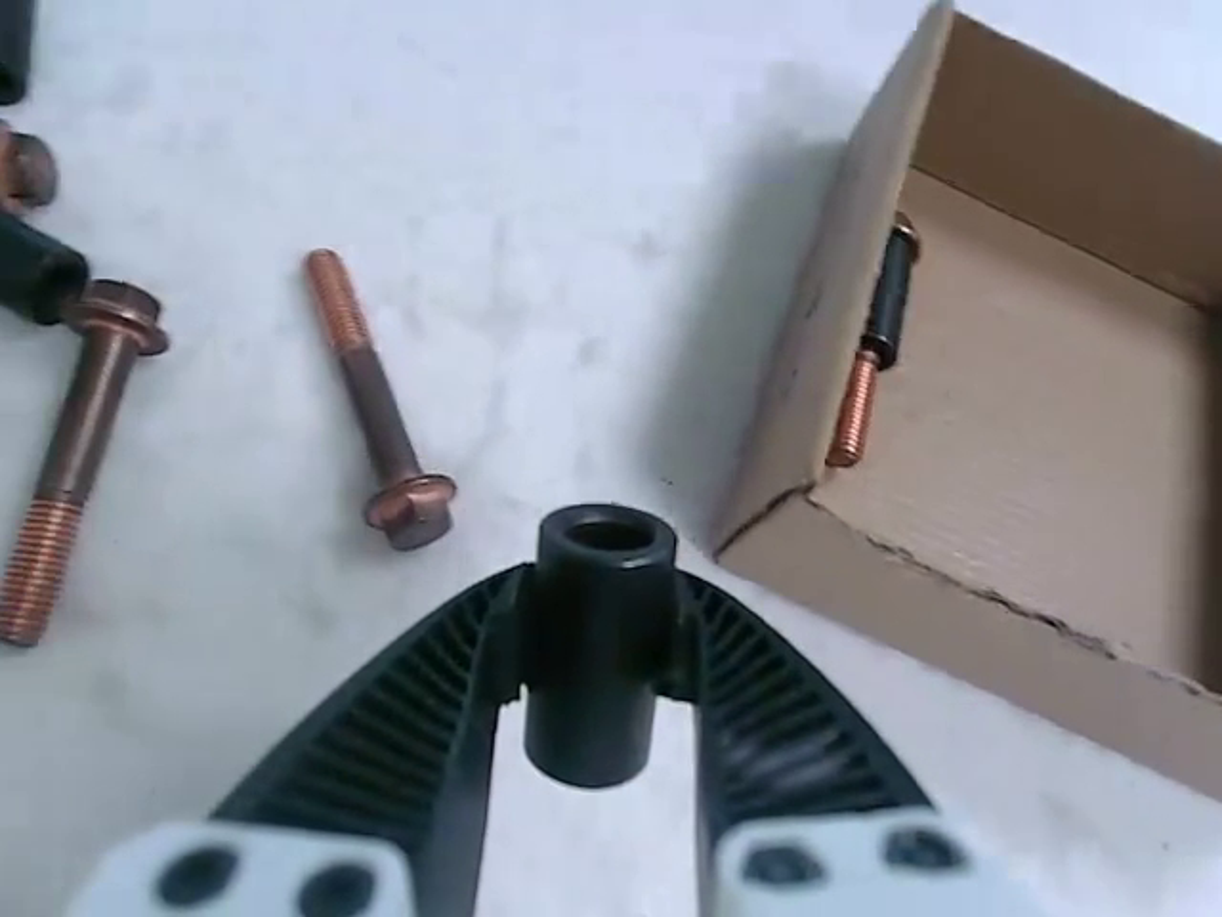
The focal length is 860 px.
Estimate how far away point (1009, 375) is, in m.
0.250
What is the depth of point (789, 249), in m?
0.252
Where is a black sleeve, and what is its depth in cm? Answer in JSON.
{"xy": [596, 660], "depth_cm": 11.7}
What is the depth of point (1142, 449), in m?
0.252
